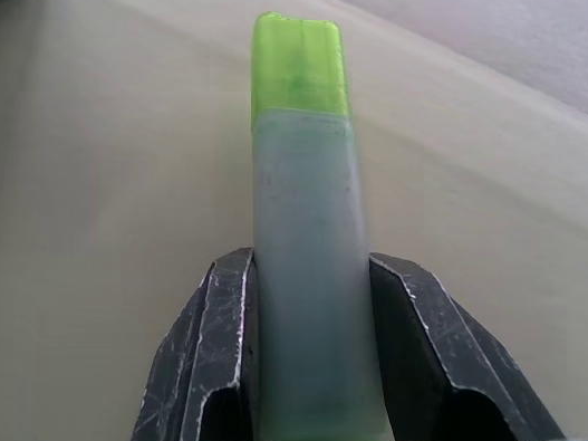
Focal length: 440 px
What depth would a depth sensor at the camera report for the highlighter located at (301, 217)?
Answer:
9.2 centimetres.
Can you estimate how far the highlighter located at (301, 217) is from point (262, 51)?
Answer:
4.7 centimetres.
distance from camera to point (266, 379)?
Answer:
7.9 centimetres.
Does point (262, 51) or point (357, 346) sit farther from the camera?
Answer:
Point (262, 51).
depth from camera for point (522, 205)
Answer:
12.8 centimetres.
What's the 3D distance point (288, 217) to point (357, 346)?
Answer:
2.9 centimetres.
